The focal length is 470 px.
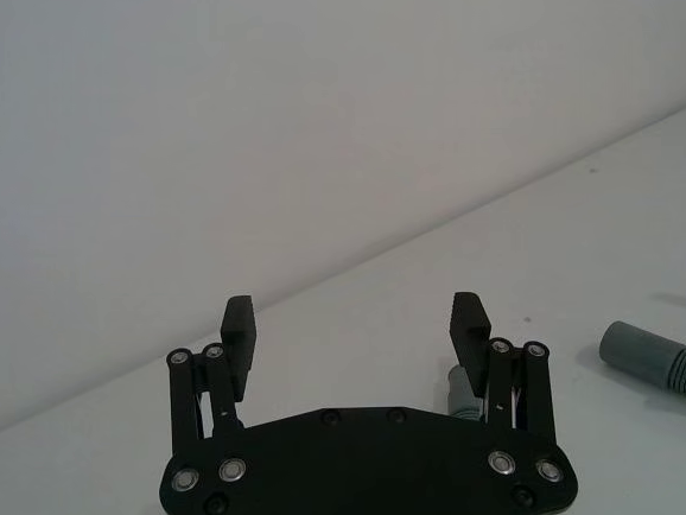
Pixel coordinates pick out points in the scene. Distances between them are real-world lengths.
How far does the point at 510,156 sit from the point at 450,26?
17.3 centimetres

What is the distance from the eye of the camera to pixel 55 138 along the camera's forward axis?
0.312 m

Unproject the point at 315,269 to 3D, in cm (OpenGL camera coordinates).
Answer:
(-2.8, -1.2, -47.4)

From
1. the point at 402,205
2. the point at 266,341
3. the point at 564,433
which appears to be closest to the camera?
the point at 564,433

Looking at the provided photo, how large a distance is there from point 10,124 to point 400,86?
316 mm

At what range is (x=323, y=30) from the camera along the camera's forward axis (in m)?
0.382

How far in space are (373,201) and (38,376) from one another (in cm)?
33.6

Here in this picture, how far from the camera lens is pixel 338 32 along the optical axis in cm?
39.0

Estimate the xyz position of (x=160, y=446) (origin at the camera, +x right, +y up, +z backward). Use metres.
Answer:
(-0.121, -0.126, -0.309)

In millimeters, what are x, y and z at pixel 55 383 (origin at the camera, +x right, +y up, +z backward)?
(-241, -106, -385)

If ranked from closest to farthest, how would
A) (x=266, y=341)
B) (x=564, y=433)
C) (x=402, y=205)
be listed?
1. (x=564, y=433)
2. (x=266, y=341)
3. (x=402, y=205)

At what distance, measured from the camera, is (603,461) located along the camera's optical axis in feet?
0.794

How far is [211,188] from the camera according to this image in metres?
0.383

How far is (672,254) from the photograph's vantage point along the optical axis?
0.380m

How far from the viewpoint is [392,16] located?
40.9 cm

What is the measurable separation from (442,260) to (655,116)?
45.4cm

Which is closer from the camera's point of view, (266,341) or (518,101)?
(266,341)

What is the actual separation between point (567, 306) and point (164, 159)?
1.049ft

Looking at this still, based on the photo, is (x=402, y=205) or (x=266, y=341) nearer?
(x=266, y=341)

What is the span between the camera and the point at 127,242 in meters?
0.365

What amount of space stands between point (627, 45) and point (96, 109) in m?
0.581

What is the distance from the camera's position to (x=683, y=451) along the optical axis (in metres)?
0.242

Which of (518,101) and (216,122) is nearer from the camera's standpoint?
(216,122)
